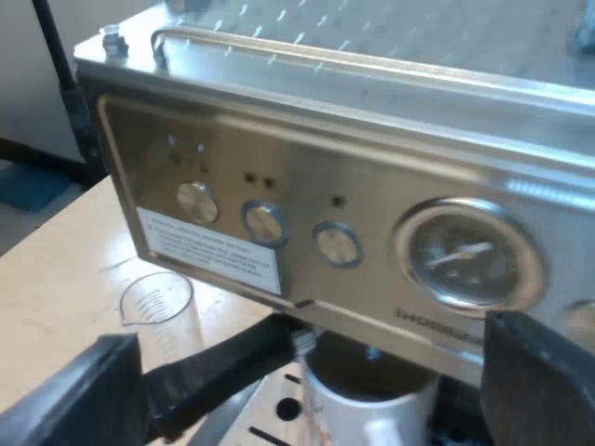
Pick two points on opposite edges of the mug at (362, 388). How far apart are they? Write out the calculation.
Real span ≈ 7.2 cm
Edge pixels: (303, 388), (437, 388)
Apparent span = 437 - 303 = 134 px
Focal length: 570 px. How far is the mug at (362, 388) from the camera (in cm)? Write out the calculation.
Depth = focal length * real span / apparent span = 570 * 7.2 / 134 = 30.6 cm
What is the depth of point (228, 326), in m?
0.52
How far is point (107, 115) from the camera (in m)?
0.22
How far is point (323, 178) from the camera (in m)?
0.18
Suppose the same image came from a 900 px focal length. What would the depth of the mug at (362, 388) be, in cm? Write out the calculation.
Depth = focal length * real span / apparent span = 900 * 7.2 / 134 = 48.4 cm
